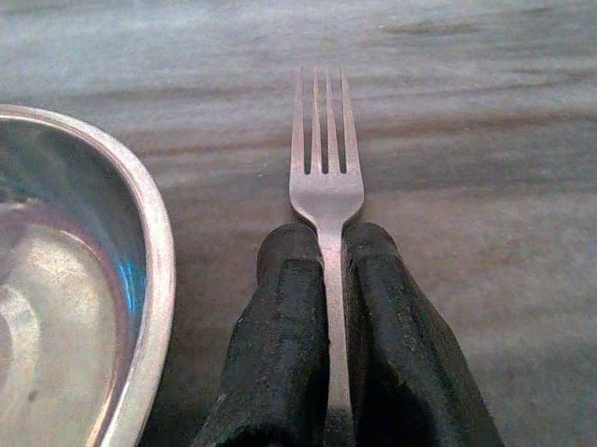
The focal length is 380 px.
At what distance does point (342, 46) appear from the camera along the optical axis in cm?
17.3

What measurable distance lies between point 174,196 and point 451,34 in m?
0.147

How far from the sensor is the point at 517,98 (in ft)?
0.470

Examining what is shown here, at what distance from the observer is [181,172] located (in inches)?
5.00

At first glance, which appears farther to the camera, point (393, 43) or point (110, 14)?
point (110, 14)

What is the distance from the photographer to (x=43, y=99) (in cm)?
15.8

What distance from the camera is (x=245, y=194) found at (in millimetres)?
119

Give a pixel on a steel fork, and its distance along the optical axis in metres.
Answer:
[326,178], 0.122 metres

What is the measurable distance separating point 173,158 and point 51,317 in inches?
2.39

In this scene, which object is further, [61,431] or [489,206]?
[489,206]

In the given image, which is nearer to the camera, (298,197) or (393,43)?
(298,197)

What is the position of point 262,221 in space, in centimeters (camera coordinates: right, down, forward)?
(-1.0, 0.1, 11.2)

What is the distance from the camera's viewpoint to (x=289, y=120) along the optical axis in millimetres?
140

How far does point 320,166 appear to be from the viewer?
0.412 ft

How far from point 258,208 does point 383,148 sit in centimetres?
4.8

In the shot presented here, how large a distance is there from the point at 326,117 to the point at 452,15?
10.3 centimetres

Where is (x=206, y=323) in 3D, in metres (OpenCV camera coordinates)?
(-0.022, 0.026, 0.094)

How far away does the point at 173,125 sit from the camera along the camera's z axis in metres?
0.143
